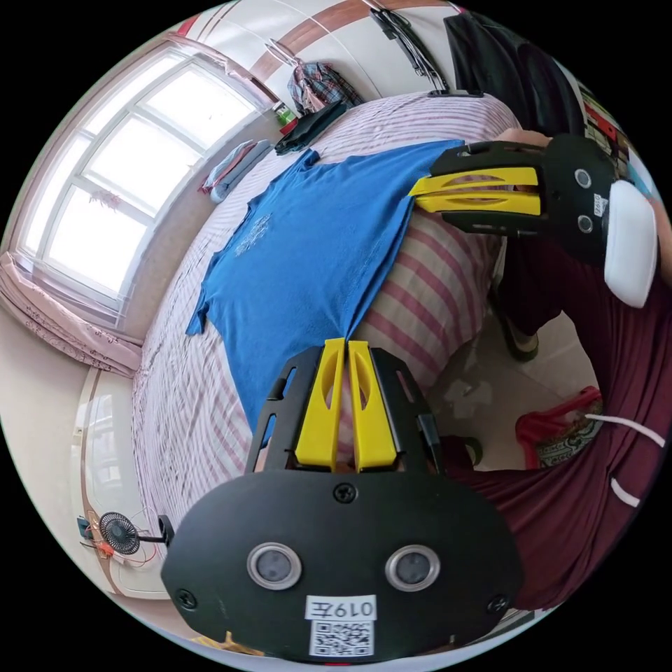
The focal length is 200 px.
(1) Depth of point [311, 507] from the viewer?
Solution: 0.042 m.
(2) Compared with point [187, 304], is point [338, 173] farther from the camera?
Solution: No.
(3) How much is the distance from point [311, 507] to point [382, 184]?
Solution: 0.403 m.
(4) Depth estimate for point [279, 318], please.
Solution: 0.311 m.
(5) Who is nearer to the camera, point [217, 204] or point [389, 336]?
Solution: Point [389, 336].
